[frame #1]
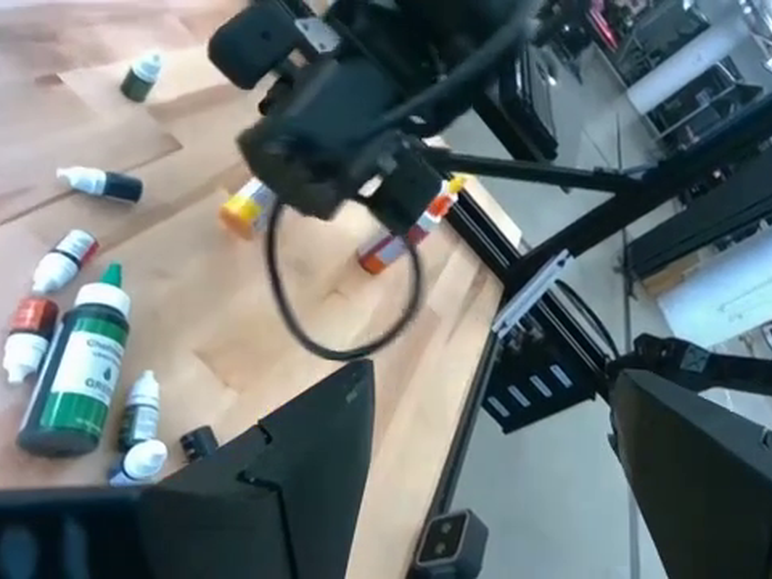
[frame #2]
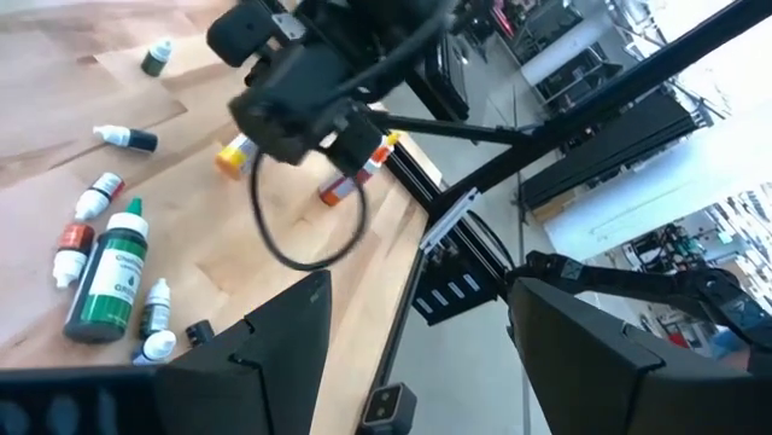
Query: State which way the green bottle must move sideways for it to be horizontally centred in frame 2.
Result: right
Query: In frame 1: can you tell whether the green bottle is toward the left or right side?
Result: left
